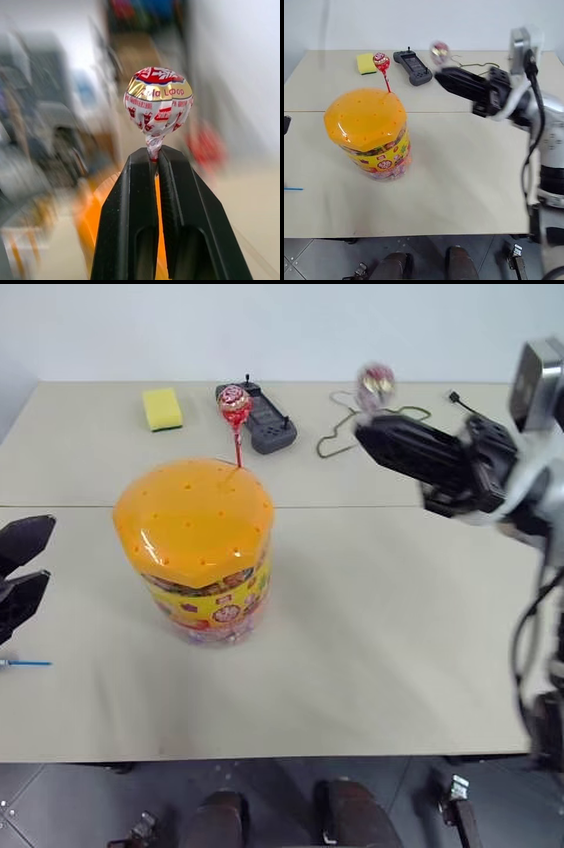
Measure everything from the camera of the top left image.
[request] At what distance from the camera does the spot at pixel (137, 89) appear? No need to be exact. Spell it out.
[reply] Ninety-two millimetres
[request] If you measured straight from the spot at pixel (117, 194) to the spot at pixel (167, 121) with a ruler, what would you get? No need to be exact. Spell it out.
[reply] Thirty-seven millimetres
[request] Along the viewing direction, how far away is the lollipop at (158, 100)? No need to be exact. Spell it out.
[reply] Eighty-seven millimetres
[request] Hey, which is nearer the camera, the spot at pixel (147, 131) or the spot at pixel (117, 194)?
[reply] The spot at pixel (117, 194)
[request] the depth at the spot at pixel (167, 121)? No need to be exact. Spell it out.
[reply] Ninety-one millimetres
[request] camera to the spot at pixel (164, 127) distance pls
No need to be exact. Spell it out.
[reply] Ninety-two millimetres
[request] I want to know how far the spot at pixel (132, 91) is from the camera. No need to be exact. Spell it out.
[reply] Ninety-four millimetres
